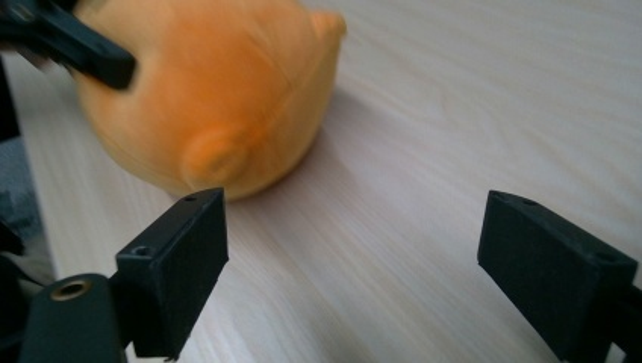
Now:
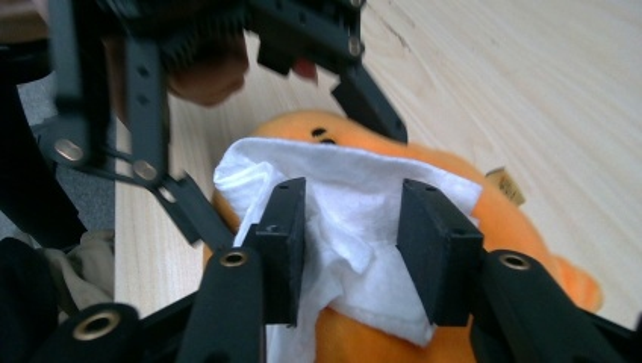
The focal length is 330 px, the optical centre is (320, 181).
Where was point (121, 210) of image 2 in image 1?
[33, 155]
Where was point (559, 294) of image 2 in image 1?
on the gripper
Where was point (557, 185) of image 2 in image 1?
[378, 32]
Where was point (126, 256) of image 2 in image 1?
[43, 180]
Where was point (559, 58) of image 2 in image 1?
out of view
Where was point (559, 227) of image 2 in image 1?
[381, 55]
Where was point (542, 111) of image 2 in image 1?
out of view
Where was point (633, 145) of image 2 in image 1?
out of view
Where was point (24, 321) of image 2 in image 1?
out of view
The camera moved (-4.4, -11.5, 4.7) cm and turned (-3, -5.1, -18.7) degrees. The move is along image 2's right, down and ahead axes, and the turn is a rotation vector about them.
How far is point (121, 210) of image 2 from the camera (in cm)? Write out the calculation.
Same point in image 1: (33, 155)
Lens distortion: small
Without the rotation = (33, 155) rotated by (3, 5.1, 18.7) degrees = (102, 59)
Disparity in y = 59 - 210 = -151 px
Pixels from centre = 59 - 181 = -122 px
Depth = (focal length * move down - pixels from centre * move ahead) / disparity = (330 * (-11.5) - (-122) * 4.7) / (-151) = (-3795 - (-573.4)) / (-151) = -3221.6 / (-151) = 21.3 cm
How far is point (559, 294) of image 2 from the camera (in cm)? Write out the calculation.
Same point in image 1: it moves with the camera, so can't triangulate
Estimated depth ≈ 5.6 cm
